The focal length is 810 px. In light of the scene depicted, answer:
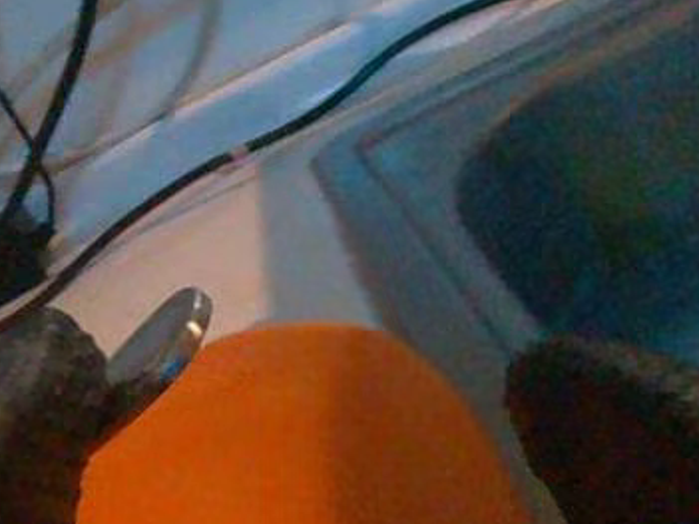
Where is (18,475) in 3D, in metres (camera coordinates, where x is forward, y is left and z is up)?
(0.072, 0.031, -0.020)

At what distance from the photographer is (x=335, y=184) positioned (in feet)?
1.075

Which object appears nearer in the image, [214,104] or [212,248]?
[212,248]

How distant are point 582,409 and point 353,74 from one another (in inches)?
13.28

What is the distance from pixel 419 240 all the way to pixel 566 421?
16.7 centimetres

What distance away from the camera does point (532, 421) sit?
105mm

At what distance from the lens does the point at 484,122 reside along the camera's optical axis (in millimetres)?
326

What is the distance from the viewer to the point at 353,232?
0.934 ft

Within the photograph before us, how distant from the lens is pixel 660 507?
0.256ft

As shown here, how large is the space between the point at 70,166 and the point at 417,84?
0.181m

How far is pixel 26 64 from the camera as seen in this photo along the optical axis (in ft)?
1.267

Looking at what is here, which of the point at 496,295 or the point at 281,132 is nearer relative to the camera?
the point at 496,295

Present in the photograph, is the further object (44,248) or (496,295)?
(44,248)

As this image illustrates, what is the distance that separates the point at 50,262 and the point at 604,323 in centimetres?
25.8

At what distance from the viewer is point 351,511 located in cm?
14.7

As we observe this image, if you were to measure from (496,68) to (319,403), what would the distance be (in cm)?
23.1

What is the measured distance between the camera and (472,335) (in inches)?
8.00

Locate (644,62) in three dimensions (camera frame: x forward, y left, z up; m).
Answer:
(0.338, -0.116, 0.078)

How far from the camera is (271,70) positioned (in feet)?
1.343

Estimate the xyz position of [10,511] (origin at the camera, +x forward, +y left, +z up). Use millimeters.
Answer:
(69, 30, -22)

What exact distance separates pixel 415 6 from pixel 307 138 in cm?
8.7

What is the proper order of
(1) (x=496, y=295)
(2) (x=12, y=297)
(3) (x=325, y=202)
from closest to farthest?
(1) (x=496, y=295) < (3) (x=325, y=202) < (2) (x=12, y=297)

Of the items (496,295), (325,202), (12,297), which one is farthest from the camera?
(12,297)
